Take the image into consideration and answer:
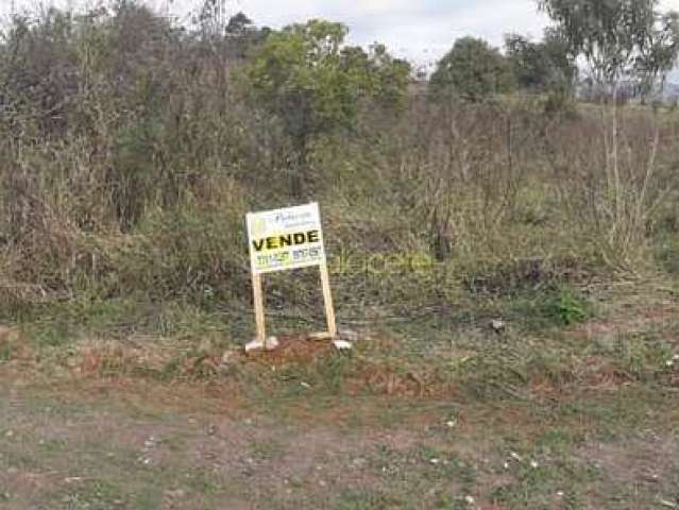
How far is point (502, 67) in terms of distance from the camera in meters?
14.0

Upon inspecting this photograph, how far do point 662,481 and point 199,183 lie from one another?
459 cm

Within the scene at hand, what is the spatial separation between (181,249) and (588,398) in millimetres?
3264

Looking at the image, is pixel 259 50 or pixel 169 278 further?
pixel 259 50

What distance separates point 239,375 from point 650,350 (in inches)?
97.1

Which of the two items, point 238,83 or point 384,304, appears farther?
point 238,83

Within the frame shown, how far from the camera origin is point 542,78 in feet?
47.0

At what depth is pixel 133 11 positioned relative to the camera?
7.51 m

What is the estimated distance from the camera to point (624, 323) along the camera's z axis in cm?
554

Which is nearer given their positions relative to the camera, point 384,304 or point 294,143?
point 384,304

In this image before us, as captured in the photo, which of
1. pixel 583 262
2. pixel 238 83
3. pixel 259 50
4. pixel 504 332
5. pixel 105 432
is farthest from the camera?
pixel 259 50

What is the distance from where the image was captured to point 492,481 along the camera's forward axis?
3.71m

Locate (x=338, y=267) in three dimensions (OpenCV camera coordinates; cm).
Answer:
(-1, 10, 676)

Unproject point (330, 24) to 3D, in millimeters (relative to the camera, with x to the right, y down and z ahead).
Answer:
(-100, -2712, 10094)

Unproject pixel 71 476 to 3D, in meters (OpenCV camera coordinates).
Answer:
(-1.19, 0.98, 3.80)

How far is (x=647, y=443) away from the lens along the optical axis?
4089mm

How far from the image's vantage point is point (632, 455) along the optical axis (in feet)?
13.0

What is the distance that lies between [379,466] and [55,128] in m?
4.79

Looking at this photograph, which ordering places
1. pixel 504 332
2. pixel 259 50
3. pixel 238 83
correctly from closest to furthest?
1. pixel 504 332
2. pixel 238 83
3. pixel 259 50

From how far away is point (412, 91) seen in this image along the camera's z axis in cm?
974

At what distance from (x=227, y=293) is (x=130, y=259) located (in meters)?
0.86

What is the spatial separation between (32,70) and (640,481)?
5.99 meters

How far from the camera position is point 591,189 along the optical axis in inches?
272
